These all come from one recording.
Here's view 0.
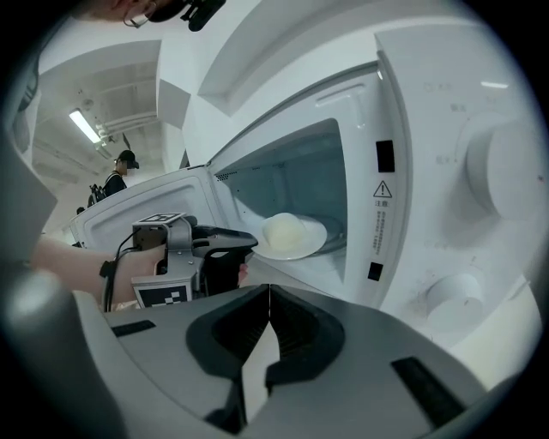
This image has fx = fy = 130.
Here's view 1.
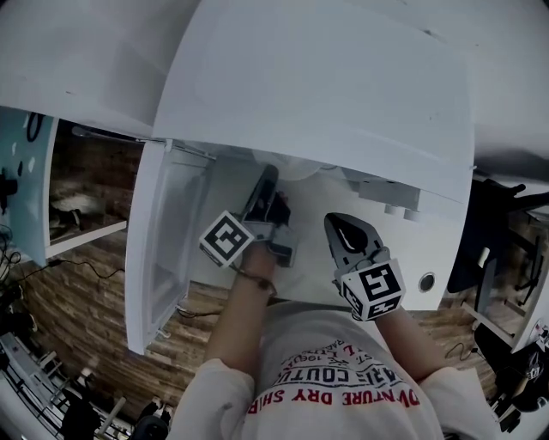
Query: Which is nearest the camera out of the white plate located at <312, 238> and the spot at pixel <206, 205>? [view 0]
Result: white plate located at <312, 238>
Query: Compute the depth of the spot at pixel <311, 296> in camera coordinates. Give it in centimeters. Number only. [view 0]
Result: 8.2
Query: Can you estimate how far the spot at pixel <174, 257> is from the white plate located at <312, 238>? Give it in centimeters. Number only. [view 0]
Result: 21.6
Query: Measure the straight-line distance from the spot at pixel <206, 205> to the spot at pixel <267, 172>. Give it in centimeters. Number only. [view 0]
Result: 21.3
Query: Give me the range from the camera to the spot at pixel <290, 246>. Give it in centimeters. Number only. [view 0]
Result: 23.5
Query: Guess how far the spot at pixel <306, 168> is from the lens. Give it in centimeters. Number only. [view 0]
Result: 37.5
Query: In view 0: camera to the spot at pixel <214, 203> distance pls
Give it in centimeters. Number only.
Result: 29.7
